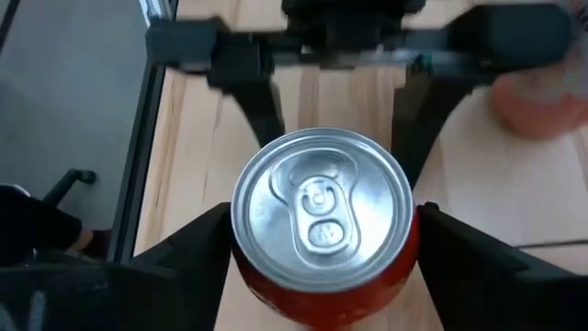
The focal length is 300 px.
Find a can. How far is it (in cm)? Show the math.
Position in the image: (325, 224)
Edge pixels: (232, 228), (417, 228)
Size in pixels = 417 - 232 = 185 px
Real size ≈ 5.6 cm
Distance from the camera = focal length * real size / size in pixels = 300 * 5.6 / 185 = 9.1 cm
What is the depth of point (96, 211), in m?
1.078
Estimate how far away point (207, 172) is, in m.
0.234
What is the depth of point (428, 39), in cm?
14.3
